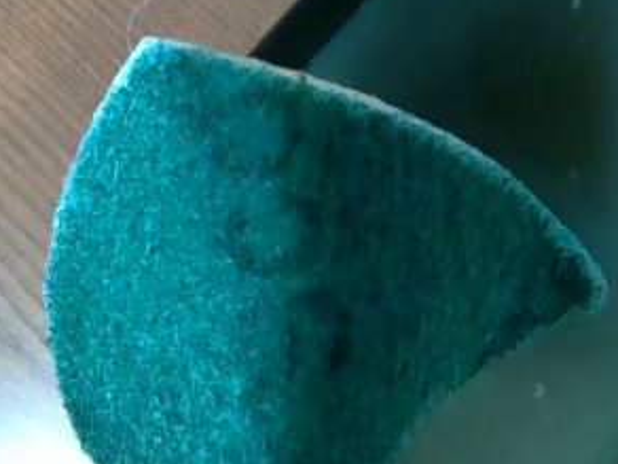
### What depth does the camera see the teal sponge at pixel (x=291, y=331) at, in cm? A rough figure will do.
7

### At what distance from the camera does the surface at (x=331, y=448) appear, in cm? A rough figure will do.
7

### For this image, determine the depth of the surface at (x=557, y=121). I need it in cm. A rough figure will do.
25

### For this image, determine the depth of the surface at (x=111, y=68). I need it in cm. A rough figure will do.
24

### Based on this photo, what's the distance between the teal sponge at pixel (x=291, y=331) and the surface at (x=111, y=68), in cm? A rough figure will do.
19

